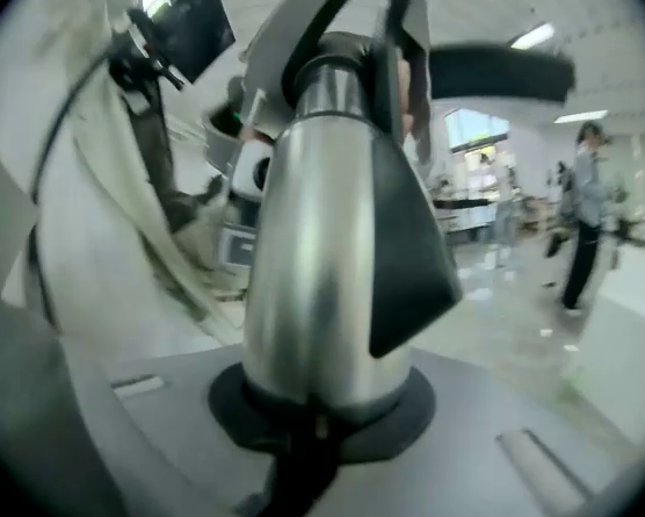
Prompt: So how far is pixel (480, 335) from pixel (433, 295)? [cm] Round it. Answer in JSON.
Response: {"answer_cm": 156}

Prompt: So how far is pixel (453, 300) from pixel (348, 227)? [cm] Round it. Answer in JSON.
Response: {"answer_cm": 4}

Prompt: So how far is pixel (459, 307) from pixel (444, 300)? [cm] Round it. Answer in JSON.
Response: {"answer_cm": 179}

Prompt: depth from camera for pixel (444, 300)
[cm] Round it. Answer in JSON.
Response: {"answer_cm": 5}

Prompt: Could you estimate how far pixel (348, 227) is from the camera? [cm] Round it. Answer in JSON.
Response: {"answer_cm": 5}

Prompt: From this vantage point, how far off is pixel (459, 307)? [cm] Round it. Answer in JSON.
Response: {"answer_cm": 131}

